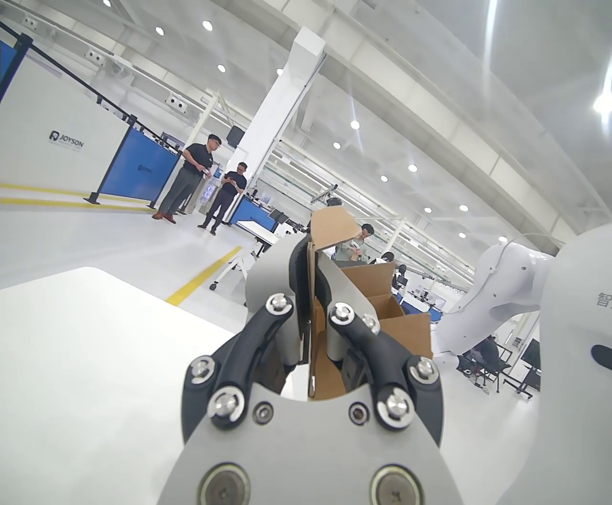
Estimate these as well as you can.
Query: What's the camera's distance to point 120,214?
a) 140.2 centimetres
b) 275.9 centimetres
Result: b) 275.9 centimetres
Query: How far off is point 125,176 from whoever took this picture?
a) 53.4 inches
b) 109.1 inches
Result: b) 109.1 inches
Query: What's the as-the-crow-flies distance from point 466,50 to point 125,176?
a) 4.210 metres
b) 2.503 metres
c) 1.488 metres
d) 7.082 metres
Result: a) 4.210 metres
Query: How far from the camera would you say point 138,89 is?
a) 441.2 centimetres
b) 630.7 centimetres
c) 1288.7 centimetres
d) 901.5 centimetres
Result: a) 441.2 centimetres
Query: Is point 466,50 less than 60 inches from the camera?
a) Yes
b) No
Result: b) No
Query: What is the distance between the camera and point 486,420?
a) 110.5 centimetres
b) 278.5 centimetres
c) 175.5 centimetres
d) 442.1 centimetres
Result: b) 278.5 centimetres
